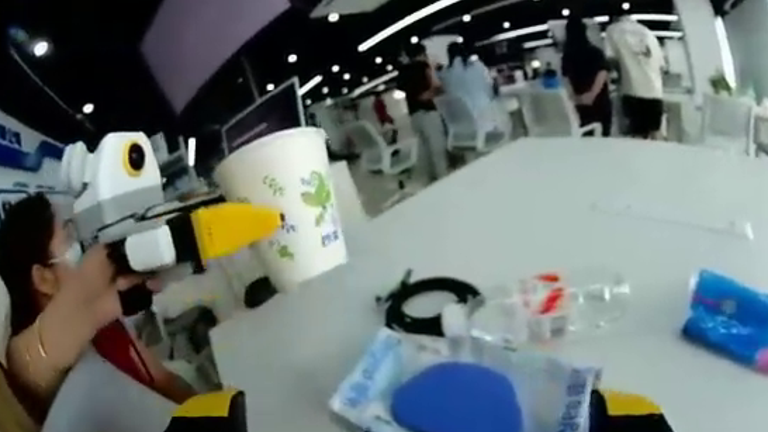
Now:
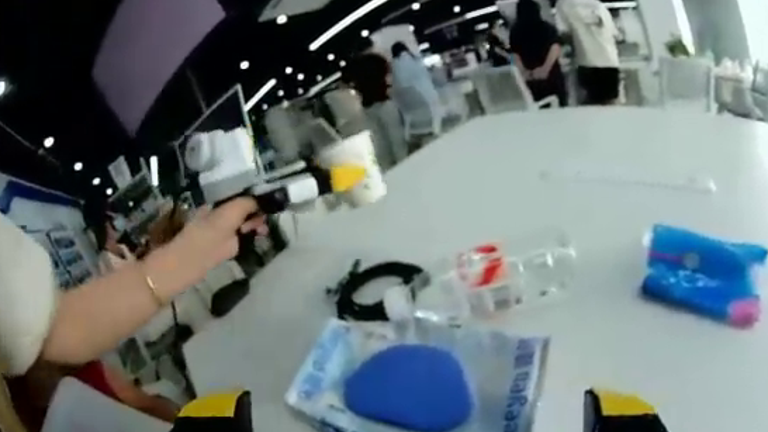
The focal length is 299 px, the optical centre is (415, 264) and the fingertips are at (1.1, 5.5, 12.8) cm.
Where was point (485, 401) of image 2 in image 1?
[537, 425]
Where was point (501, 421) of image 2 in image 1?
out of view
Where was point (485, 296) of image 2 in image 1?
[544, 324]
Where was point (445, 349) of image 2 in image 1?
[499, 371]
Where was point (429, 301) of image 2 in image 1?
[485, 322]
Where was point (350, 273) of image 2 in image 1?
[402, 283]
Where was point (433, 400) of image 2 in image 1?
[485, 419]
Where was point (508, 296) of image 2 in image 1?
[564, 325]
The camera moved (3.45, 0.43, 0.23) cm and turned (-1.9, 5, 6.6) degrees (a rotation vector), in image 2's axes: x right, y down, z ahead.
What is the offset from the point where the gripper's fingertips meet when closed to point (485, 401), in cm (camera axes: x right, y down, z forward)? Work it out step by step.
Same point in image 1: (537, 425)
Lens distortion: too large to triangulate
Estimated depth ≈ 18.7 cm
Right of the camera ≈ 4.9 cm
Down from the camera ≈ 9.4 cm
Offset = (right, down, depth) − fingertips = (4.9, 9.4, 18.7) − (1.1, 5.5, 12.8) = (3.8, 3.9, 5.9) cm
Between the fingers? no
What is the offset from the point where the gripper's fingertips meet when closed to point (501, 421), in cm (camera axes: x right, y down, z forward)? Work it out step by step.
Same point in image 1: out of view, so can't triangulate
Estimated depth ≈ 16.6 cm
Right of the camera ≈ 5.5 cm
Down from the camera ≈ 10.0 cm
Offset = (right, down, depth) − fingertips = (5.5, 10.0, 16.6) − (1.1, 5.5, 12.8) = (4.4, 4.5, 3.8) cm
Between the fingers? no
